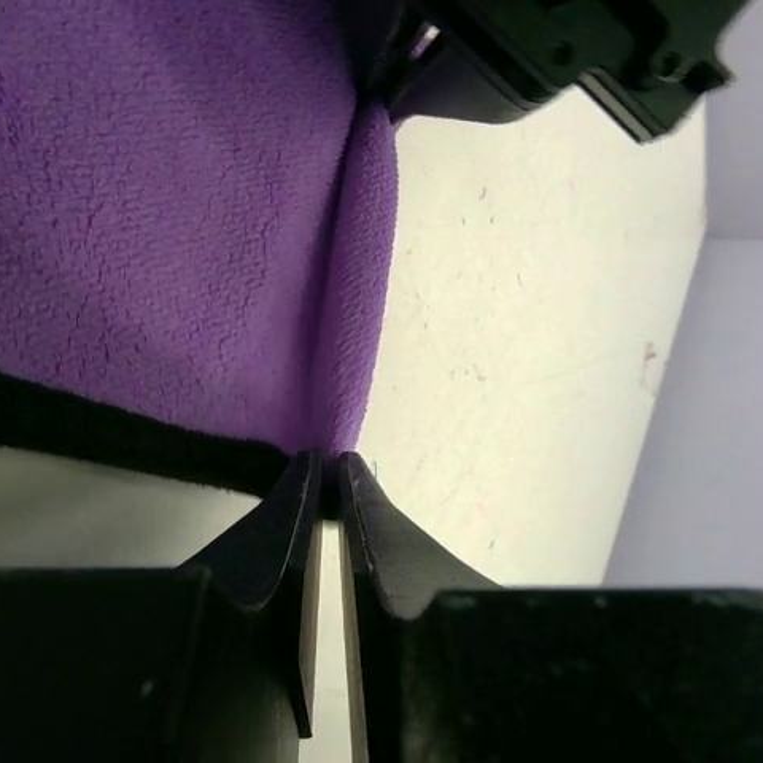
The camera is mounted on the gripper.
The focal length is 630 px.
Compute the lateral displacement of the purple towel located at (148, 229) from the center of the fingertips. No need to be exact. Just about 0.04 meters to the left.
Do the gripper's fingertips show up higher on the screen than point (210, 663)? Yes.
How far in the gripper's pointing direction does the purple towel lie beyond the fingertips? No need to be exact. 0.02 meters in the pointing direction.
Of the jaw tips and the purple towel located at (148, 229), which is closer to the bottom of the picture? The jaw tips are nearer the bottom of the picture than the purple towel located at (148, 229).
